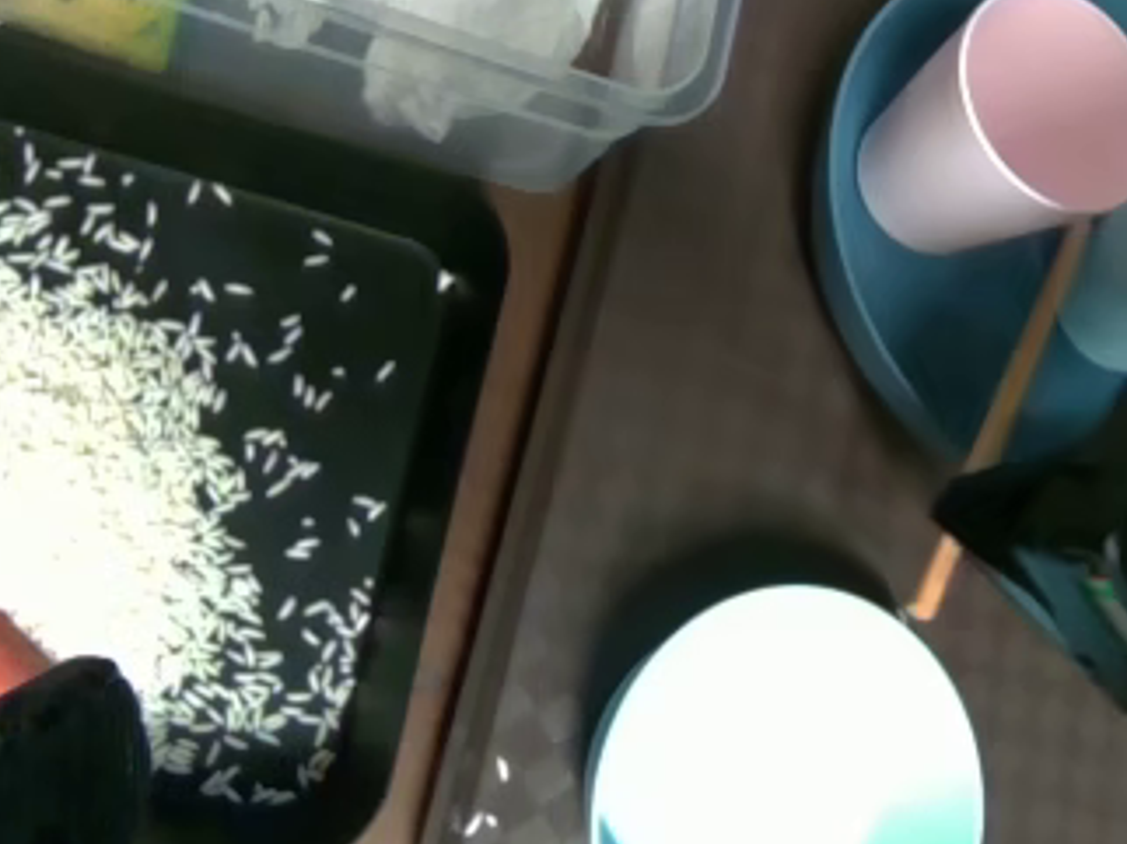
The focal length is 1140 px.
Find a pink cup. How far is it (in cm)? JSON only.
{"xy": [1009, 145], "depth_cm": 34.7}
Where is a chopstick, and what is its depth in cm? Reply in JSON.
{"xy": [1027, 355], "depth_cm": 37.6}
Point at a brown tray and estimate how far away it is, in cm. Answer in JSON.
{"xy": [722, 478], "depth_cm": 37.6}
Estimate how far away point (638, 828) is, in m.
0.335
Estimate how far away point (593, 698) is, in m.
0.344
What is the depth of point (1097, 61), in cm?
36.4
